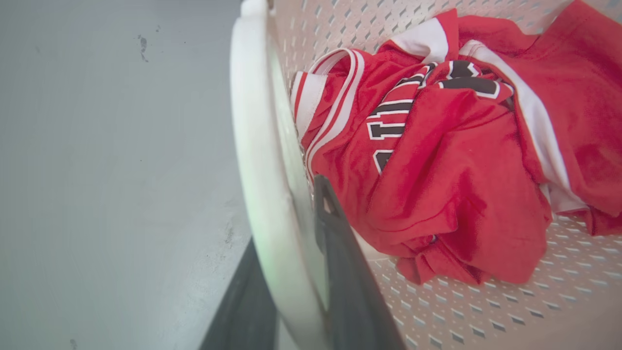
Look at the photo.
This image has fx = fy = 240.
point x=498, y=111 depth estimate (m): 0.174
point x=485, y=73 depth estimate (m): 0.187
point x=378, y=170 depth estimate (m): 0.188
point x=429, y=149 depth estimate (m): 0.176
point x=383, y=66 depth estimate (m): 0.199
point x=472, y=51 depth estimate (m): 0.197
